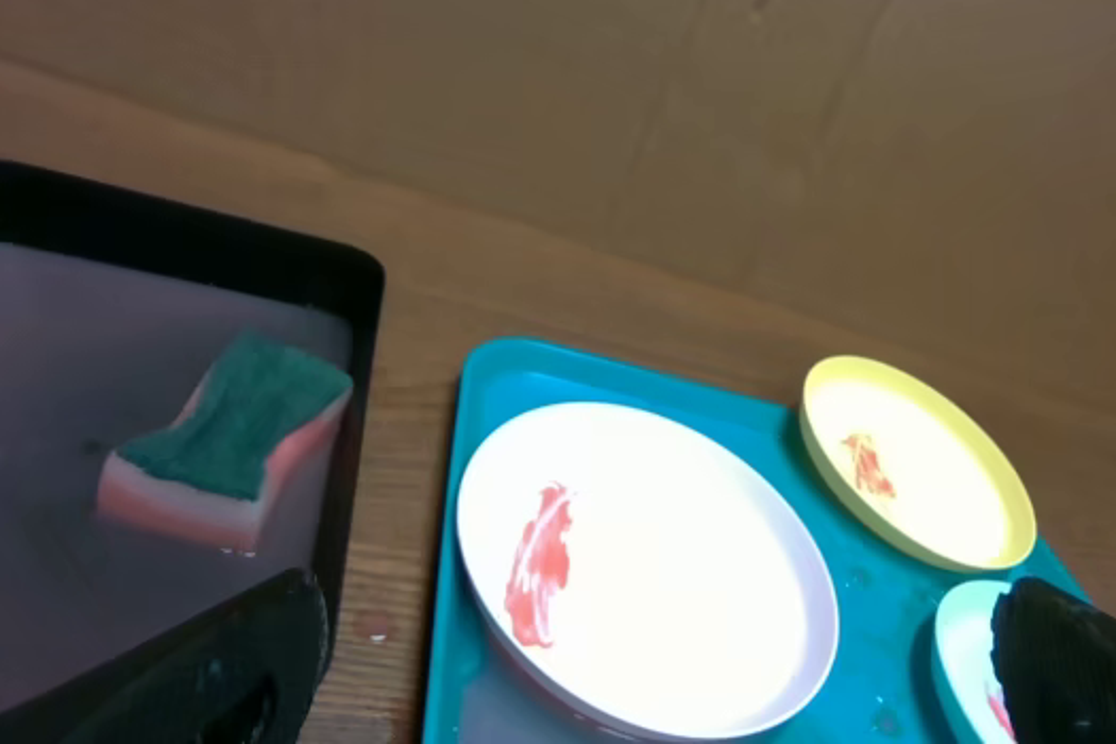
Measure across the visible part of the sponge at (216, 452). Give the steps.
Real size ≈ 9.1 cm
Edge pixels: (160, 533), (290, 349)
Apparent size = √((290 - 160)² + (533 - 349)²) = 225 px
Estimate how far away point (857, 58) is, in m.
0.58
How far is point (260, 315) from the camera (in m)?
0.36
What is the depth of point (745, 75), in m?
0.57
